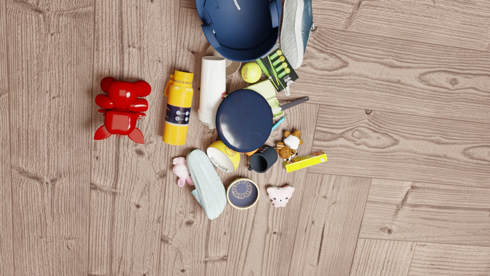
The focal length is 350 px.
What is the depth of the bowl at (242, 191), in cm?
123.0
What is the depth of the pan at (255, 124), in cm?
112.5
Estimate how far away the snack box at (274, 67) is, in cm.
112.8
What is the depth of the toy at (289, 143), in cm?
121.0
